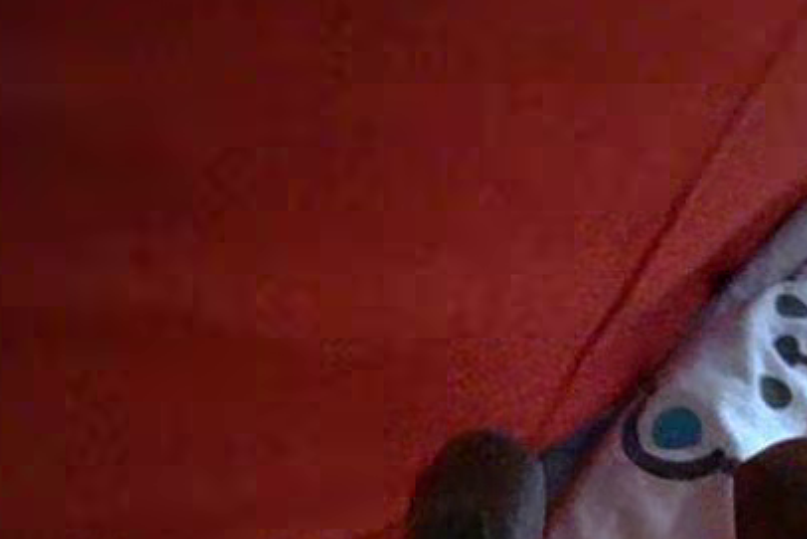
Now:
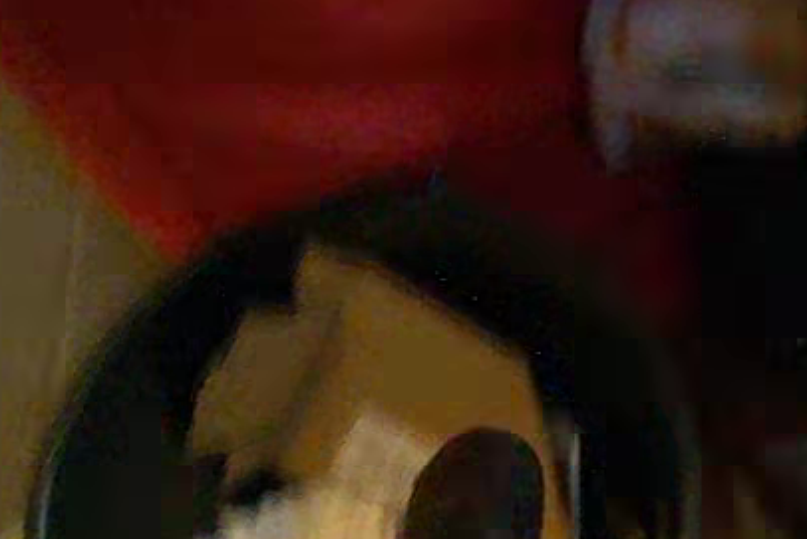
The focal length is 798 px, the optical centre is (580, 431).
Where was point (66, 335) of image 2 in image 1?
out of view
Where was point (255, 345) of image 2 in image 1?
out of view
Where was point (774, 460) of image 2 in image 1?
on the gripper
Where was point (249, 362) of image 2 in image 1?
out of view
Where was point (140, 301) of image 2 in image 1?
out of view
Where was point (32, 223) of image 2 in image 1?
out of view
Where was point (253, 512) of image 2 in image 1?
out of view
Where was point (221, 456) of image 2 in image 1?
out of view
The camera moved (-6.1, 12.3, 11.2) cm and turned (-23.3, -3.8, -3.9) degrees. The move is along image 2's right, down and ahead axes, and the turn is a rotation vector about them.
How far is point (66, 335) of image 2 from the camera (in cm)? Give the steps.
In image 1: out of view, so can't triangulate
Depth by eye ≈ 50.8 cm
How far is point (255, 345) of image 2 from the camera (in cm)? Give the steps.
In image 1: out of view, so can't triangulate
Depth by eye ≈ 39.0 cm
